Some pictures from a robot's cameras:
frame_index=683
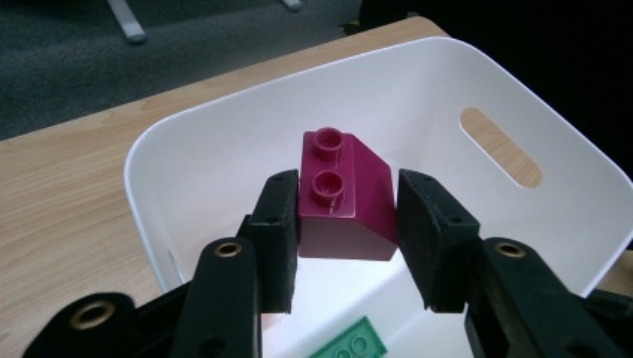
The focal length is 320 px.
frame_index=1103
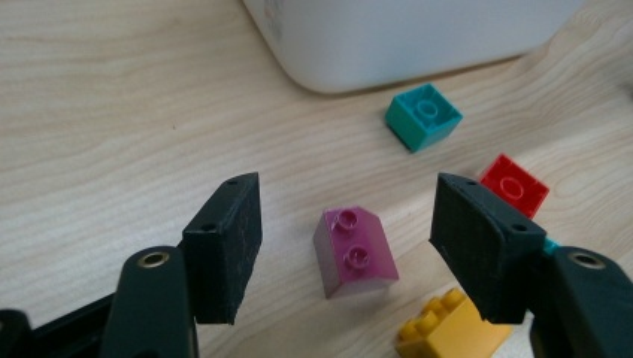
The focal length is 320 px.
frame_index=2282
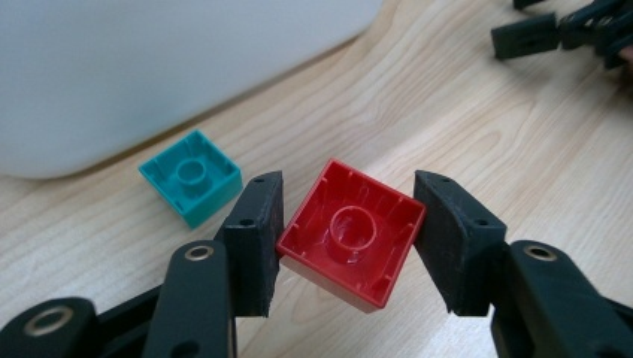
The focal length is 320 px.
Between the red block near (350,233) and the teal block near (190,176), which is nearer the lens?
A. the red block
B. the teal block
A. the red block
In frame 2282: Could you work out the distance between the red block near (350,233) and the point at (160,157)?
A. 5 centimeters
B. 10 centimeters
B. 10 centimeters
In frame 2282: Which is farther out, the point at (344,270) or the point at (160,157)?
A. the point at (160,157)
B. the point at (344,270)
A. the point at (160,157)
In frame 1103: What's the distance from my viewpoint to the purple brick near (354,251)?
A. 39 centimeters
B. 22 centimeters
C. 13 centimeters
C. 13 centimeters
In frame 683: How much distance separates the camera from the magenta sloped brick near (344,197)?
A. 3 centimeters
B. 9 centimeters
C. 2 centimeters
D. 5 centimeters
B. 9 centimeters
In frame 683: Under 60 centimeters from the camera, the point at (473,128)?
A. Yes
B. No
A. Yes
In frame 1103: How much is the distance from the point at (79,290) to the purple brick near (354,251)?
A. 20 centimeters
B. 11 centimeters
B. 11 centimeters
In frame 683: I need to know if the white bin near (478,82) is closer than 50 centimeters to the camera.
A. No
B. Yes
B. Yes
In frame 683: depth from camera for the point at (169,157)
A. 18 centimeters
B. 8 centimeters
A. 18 centimeters
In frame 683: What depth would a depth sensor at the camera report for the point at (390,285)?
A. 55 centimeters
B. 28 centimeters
B. 28 centimeters
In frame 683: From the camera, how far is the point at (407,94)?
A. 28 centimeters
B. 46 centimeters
A. 28 centimeters
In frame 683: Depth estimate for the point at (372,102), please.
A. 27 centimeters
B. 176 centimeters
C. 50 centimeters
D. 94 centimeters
A. 27 centimeters
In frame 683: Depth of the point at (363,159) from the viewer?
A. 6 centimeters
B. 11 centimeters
B. 11 centimeters
